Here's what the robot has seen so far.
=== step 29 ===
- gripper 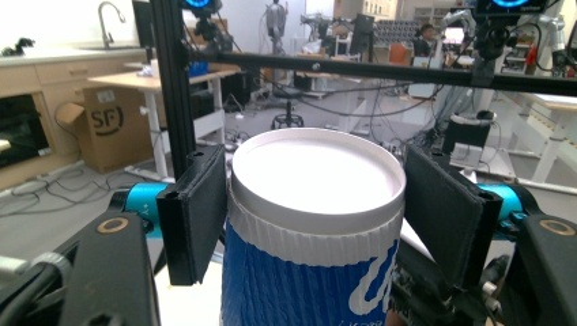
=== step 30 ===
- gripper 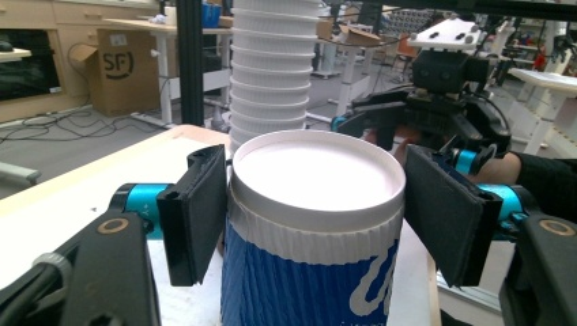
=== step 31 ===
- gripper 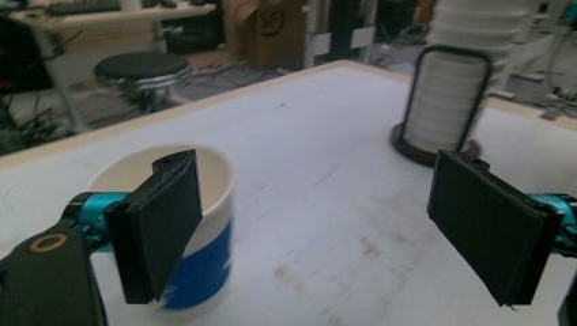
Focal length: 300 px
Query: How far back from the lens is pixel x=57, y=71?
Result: About 1.40 metres.
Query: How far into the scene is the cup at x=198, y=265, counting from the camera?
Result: About 0.16 metres.
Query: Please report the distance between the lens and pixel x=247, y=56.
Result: About 2.79 metres.
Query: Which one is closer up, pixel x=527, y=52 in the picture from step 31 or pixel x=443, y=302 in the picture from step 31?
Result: Pixel x=443, y=302 in the picture from step 31.
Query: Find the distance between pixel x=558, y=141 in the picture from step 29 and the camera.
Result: About 2.12 metres.
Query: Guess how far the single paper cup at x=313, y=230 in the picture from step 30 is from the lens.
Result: About 0.08 metres.
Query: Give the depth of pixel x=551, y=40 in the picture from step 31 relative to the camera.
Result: About 2.64 metres.
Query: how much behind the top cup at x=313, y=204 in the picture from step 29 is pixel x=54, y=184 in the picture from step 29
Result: About 2.01 metres.
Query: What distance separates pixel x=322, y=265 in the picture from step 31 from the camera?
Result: About 0.23 metres.
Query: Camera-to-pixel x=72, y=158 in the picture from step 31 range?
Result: About 0.34 metres.
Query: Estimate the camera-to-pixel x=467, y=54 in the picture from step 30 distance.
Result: About 0.24 metres.
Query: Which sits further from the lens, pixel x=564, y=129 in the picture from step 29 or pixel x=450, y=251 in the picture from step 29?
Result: Pixel x=564, y=129 in the picture from step 29.
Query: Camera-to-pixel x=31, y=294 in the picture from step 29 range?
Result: About 0.06 metres.
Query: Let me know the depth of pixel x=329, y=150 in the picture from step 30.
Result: About 0.12 metres.
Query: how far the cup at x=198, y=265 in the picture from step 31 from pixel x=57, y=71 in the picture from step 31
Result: About 1.70 metres.
